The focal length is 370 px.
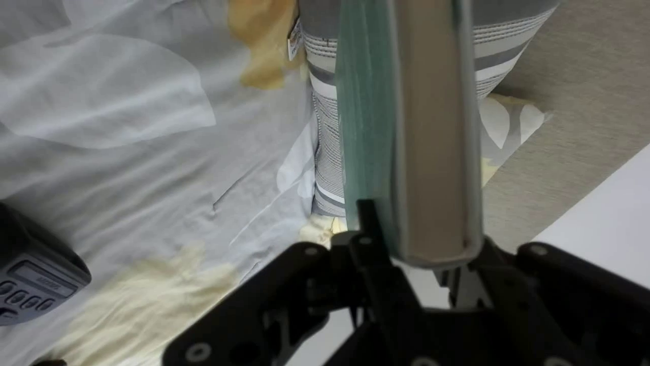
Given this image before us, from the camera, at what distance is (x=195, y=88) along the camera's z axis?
319mm

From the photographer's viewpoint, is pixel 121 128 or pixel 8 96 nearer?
pixel 8 96

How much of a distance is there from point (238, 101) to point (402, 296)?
0.334m

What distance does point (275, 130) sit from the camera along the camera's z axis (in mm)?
496

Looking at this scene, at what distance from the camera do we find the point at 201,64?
0.309 m

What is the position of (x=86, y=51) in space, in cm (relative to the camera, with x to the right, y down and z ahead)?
(-14.1, -7.9, 22.0)

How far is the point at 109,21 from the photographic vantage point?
0.730 ft

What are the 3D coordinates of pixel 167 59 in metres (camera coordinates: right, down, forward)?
(-0.118, -0.093, 0.276)

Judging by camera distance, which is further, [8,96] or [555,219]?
[555,219]

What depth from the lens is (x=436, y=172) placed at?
0.353 ft

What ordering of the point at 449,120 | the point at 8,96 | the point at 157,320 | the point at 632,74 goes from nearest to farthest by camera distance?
the point at 449,120, the point at 8,96, the point at 157,320, the point at 632,74

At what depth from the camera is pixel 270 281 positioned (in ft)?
0.339

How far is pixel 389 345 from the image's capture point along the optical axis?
0.241 ft

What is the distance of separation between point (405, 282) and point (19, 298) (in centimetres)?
27.2

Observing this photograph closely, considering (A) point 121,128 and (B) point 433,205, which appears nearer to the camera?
(B) point 433,205

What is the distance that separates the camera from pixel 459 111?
106 millimetres

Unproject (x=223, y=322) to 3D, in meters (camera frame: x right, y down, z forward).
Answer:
(-0.025, 0.033, 0.089)

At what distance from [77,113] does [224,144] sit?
177mm

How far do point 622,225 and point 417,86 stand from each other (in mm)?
1253

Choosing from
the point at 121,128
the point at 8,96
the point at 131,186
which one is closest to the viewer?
the point at 8,96

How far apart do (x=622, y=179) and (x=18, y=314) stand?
1.166m

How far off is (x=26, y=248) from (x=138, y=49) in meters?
0.144

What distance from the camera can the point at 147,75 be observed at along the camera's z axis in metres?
0.267
